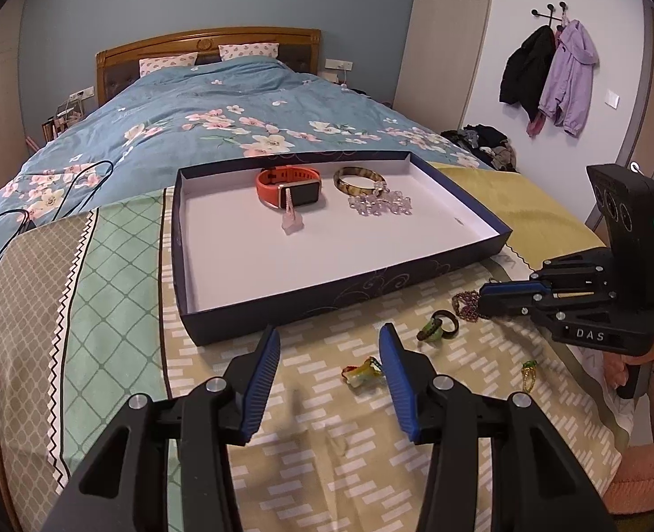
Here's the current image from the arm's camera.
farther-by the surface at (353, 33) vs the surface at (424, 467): 64.4 inches.
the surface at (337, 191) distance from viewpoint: 11.5 inches.
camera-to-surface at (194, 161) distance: 16.8 inches.
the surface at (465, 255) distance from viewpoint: 8.4 inches.
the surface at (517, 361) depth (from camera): 6.4 inches.
